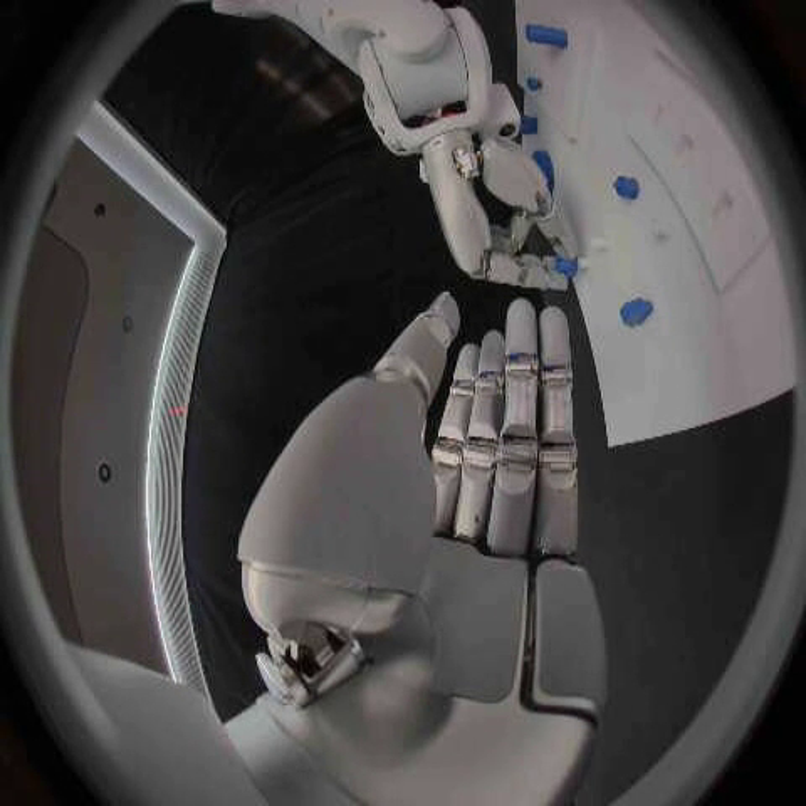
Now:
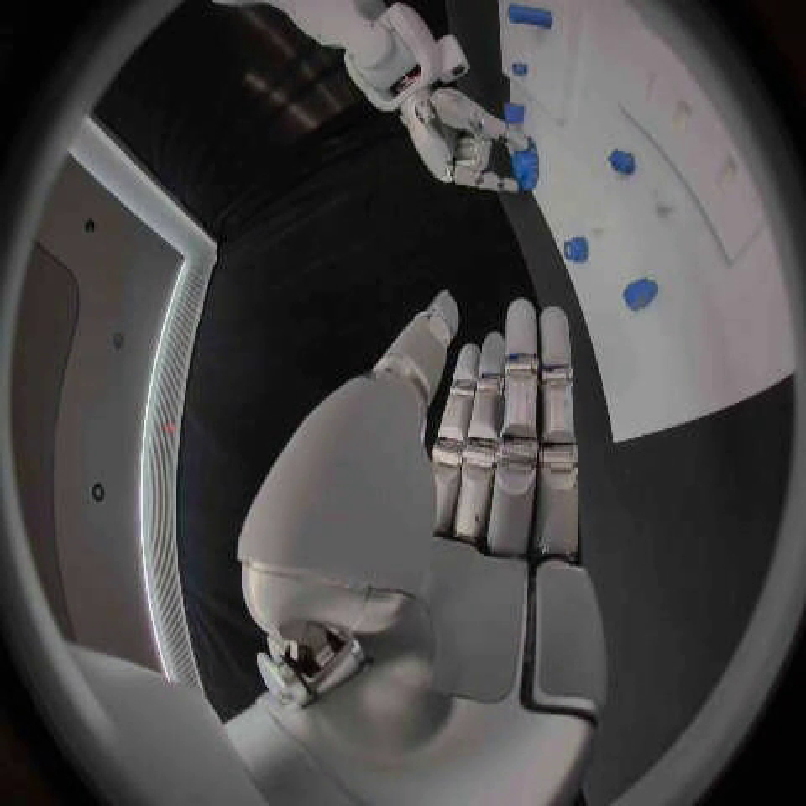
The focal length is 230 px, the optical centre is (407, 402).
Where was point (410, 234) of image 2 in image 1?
[421, 230]
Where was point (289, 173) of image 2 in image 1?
[301, 162]
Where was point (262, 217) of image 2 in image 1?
[273, 205]
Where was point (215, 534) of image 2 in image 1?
[220, 516]
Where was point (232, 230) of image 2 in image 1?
[243, 217]
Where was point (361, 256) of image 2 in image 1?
[372, 249]
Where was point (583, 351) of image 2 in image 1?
[584, 361]
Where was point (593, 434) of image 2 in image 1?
[589, 439]
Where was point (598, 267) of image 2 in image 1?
[600, 283]
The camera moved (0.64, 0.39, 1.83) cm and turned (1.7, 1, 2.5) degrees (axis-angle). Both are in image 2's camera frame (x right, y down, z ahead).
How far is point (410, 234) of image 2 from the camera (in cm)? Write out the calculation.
Same point in image 1: (421, 230)
Lens distortion: too large to triangulate
Estimated depth ≈ 80.8 cm
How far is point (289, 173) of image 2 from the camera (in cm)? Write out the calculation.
Same point in image 1: (301, 162)
Lens distortion: too large to triangulate
Estimated depth ≈ 109.3 cm
